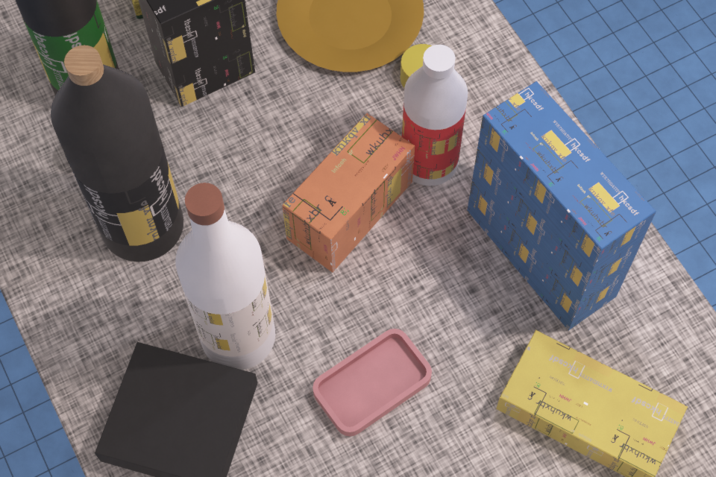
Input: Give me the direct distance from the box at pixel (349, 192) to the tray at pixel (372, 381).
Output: 0.6ft.
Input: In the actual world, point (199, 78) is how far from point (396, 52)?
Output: 0.7ft.
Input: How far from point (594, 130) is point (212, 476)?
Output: 4.0ft.
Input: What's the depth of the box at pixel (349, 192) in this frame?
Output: 4.1ft.
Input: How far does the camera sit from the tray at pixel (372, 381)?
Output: 4.1ft.
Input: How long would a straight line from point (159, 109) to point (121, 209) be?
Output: 0.7ft.
